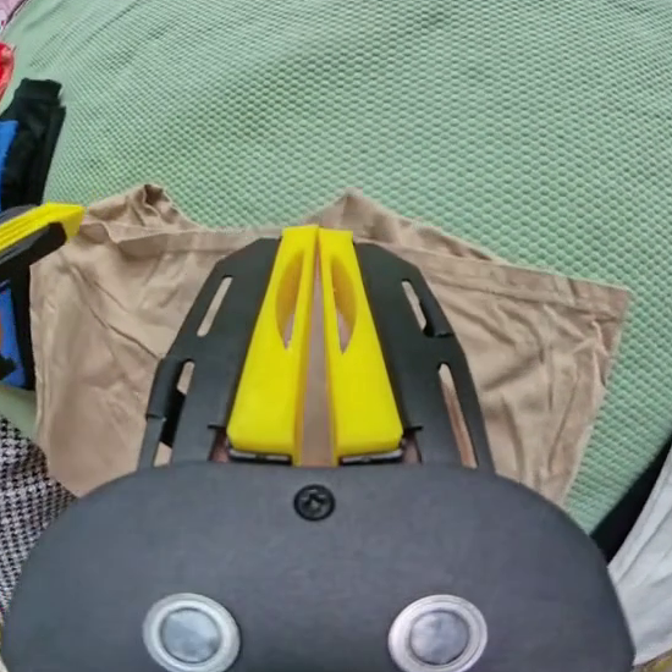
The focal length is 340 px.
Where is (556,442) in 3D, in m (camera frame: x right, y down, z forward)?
(0.155, 0.085, 0.216)

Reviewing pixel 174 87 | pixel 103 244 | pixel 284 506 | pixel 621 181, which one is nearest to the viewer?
pixel 284 506

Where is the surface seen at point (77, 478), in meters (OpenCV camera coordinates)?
(-0.304, 0.195, 0.336)

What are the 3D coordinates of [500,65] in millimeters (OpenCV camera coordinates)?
(131, -196, 184)

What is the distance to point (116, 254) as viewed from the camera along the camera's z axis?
0.284 m

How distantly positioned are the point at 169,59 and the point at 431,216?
1.042 feet

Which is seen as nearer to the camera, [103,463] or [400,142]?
[400,142]

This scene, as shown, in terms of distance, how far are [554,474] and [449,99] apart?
0.290 metres

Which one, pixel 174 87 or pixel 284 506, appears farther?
pixel 174 87

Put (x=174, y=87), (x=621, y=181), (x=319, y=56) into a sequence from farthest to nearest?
(x=174, y=87) > (x=319, y=56) > (x=621, y=181)

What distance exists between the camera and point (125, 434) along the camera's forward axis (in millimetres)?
311

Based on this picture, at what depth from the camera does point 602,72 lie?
163mm

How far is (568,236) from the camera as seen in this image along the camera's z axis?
0.193 m

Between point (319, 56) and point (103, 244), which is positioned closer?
point (319, 56)

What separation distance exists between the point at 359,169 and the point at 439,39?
13.2cm

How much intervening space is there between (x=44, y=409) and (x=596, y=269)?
594 mm

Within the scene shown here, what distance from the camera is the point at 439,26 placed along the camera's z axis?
0.190m

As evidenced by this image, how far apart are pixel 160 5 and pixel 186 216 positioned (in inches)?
11.62

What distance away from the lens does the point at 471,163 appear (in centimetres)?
20.4

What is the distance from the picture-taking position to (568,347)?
0.670ft

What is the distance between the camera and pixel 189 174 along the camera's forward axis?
0.854ft

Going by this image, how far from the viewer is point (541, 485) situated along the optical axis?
22.3 centimetres

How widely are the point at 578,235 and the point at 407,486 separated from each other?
22.2cm
